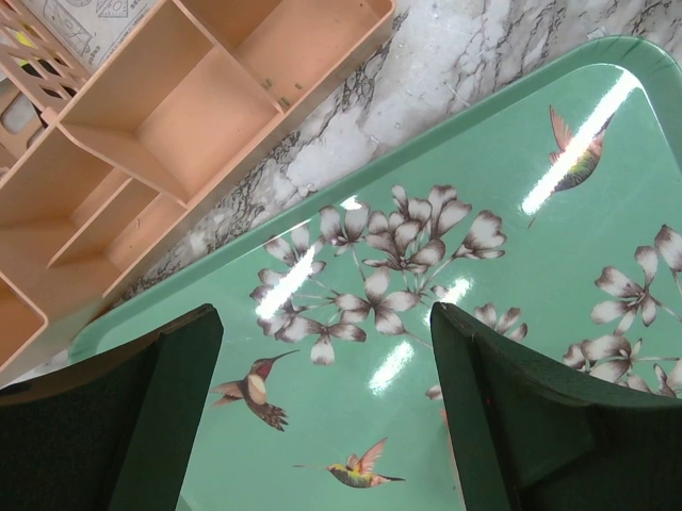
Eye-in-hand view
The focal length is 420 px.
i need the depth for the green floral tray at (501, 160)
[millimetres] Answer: 265
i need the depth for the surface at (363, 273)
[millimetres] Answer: 285
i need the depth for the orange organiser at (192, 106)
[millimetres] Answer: 250
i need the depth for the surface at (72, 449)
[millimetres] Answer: 69
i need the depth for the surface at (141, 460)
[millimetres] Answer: 92
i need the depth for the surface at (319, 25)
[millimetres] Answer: 258
